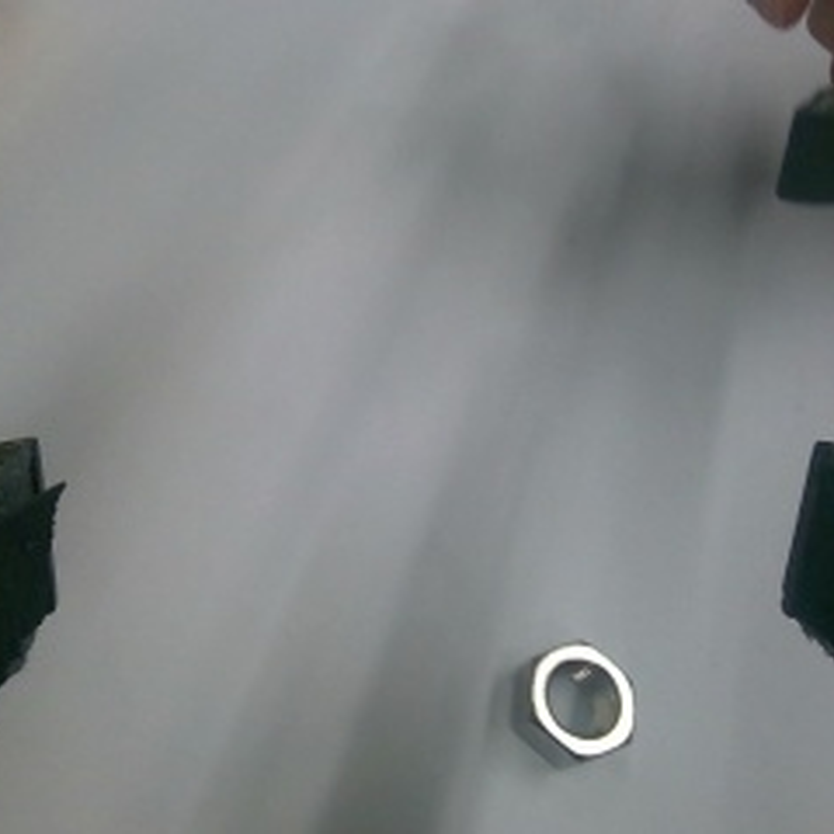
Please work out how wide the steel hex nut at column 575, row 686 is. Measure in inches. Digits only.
0.9

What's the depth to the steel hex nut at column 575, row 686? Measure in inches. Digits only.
6.1

